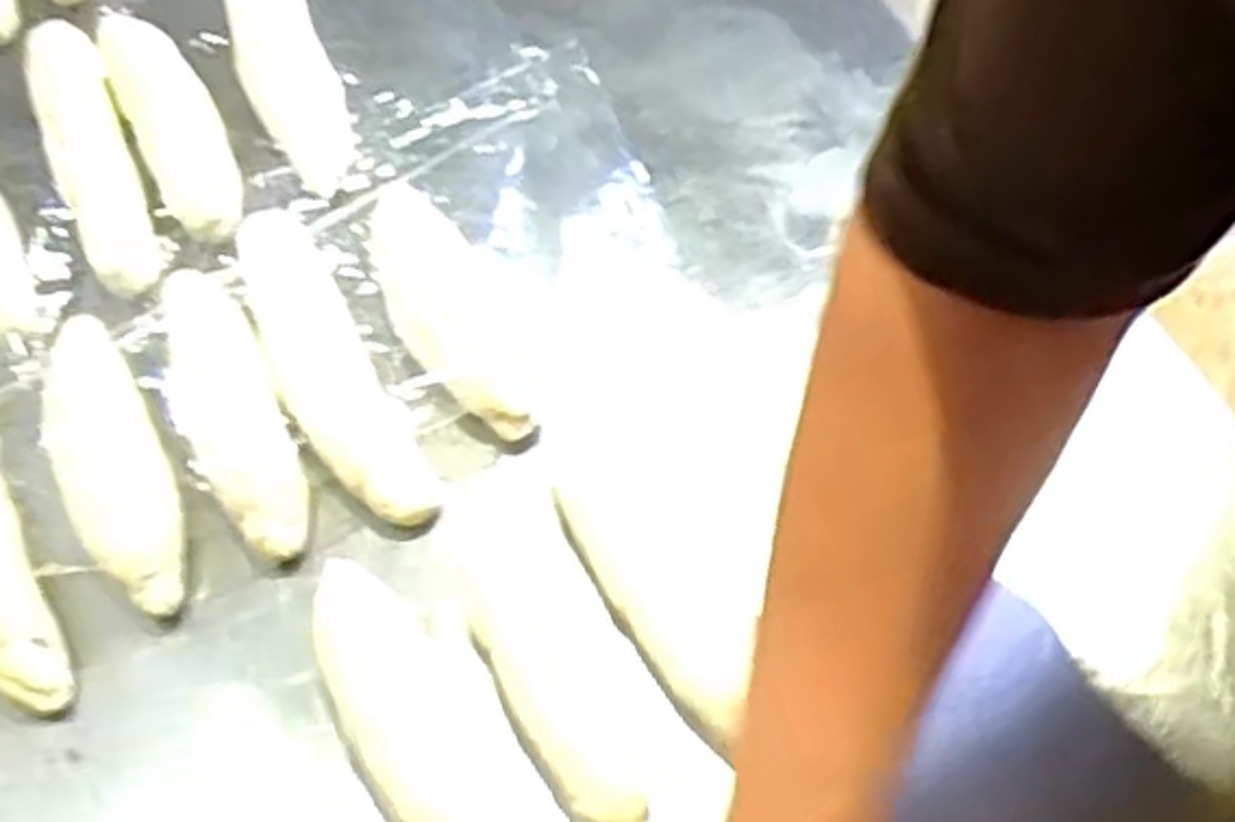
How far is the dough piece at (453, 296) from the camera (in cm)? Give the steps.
Edge pixels: (387, 185), (516, 443)
Physical span ≈ 12.4 cm
Span in the image = √((516 − 387)² + (443 − 185)²) = 288 px
Focal length ≈ 1320 px
Depth = focal length × physical span / span in the image = 1320 × 12.4 / 288 = 56.8 cm
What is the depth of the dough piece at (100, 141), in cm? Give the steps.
Edge pixels: (43, 21), (136, 294)
Physical span ≈ 13.6 cm
Span in the image = √((136 − 43)² + (294 − 21)²) = 288 px
Depth = focal length × physical span / span in the image = 1320 × 13.6 / 288 = 62.3 cm
